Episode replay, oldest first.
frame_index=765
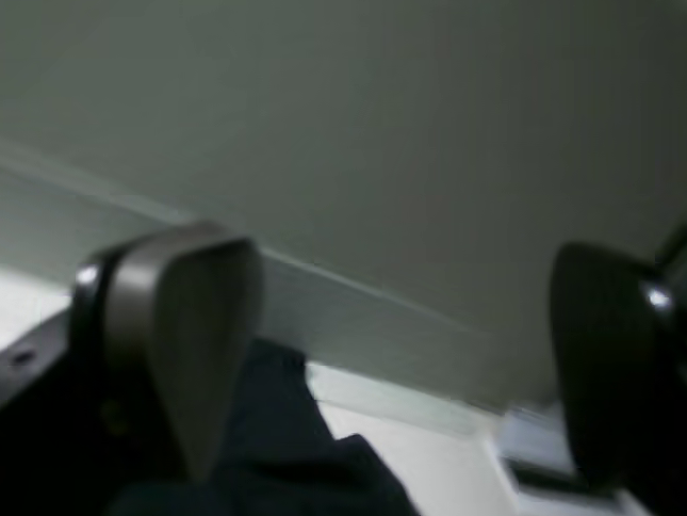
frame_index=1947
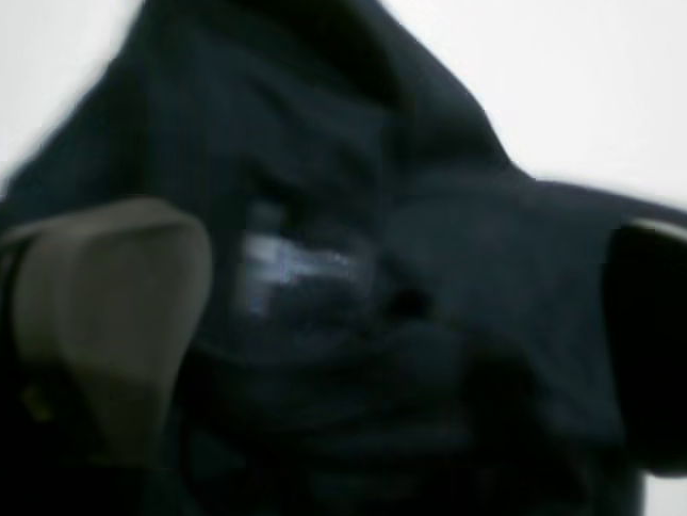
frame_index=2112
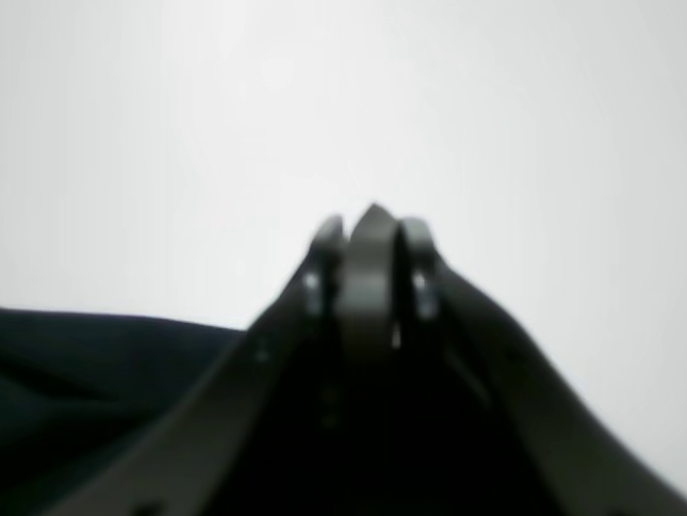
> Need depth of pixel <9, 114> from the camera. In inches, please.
about 6.6 inches
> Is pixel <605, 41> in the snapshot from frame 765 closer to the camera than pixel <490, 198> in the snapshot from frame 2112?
no
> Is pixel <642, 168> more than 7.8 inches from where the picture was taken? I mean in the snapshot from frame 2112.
no
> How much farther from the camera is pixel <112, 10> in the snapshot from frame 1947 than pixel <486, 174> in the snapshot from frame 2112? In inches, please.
1.1 inches
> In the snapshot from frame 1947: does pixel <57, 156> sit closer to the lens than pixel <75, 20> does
yes
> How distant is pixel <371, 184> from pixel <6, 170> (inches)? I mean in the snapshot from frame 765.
about 10.6 inches
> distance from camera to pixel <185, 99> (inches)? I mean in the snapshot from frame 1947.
about 5.8 inches
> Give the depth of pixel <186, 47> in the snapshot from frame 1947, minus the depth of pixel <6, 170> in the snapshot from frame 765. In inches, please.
-11.3 inches
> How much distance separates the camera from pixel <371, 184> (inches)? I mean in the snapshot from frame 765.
about 19.4 inches
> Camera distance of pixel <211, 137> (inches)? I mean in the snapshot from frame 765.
about 17.9 inches
